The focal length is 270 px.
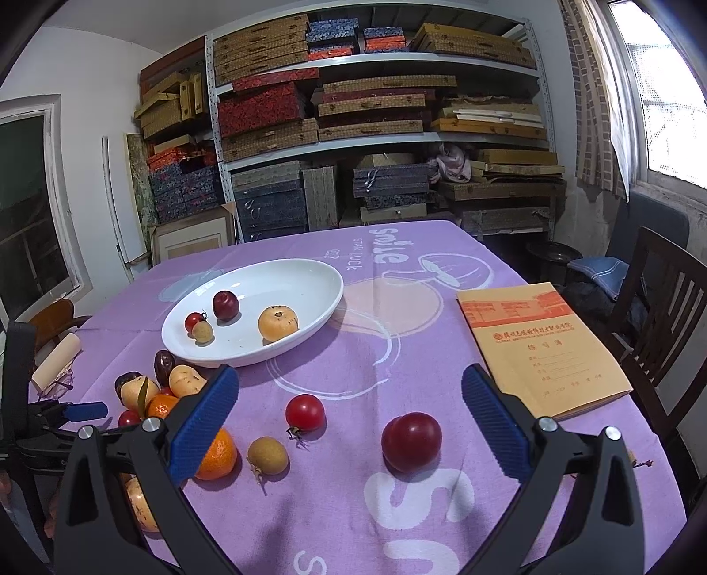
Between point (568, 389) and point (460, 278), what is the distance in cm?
25.3

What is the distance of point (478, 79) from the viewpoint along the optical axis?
115.3 cm

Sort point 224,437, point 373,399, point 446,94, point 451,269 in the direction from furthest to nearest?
point 446,94
point 451,269
point 373,399
point 224,437

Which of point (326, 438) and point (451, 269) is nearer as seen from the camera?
point (326, 438)

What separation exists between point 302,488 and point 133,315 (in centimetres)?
50.6

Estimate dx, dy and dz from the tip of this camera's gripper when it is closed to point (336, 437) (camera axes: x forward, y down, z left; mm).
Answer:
(60, 76, 10)

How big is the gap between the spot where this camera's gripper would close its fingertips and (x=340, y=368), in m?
0.137

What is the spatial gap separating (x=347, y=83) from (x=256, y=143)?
1.893 ft

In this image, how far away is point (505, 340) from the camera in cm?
24.9

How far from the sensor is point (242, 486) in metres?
0.150

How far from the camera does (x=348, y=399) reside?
0.224m

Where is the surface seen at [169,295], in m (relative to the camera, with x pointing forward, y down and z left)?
(0.493, 0.009, 0.384)

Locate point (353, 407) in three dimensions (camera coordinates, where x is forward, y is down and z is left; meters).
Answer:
(0.215, 0.098, -0.004)

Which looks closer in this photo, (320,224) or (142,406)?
(142,406)

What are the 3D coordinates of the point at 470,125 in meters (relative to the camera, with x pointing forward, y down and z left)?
(1.077, -0.828, -0.608)

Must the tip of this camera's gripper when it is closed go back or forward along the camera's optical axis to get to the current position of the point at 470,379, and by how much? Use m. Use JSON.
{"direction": "back", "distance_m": 0.030}

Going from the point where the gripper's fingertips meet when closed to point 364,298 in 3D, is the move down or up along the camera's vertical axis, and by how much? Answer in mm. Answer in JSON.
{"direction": "up", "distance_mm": 27}

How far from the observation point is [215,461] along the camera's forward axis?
143 mm

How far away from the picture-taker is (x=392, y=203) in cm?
134.3

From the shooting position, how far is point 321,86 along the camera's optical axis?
1.187 metres

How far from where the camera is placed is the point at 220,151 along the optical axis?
1.231 meters

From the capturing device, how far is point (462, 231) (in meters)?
0.612

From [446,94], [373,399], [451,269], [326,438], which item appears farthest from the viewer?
[446,94]

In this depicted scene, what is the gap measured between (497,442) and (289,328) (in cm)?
23.8

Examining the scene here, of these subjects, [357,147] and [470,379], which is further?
[357,147]

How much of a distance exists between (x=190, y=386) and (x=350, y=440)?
0.153 meters

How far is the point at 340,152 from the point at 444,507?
1.536 metres
